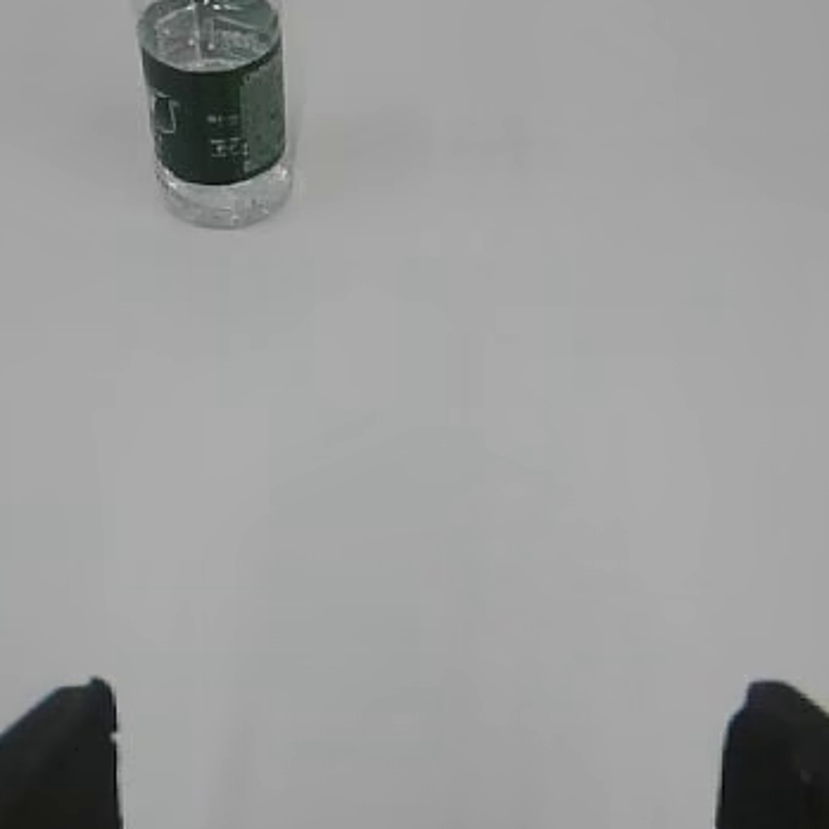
How far is the bottle located at (x=207, y=5) from the end of the gripper fingers? Use mm.
Straight-line range from the fingertips to the bottle located at (x=207, y=5): 393 millimeters.

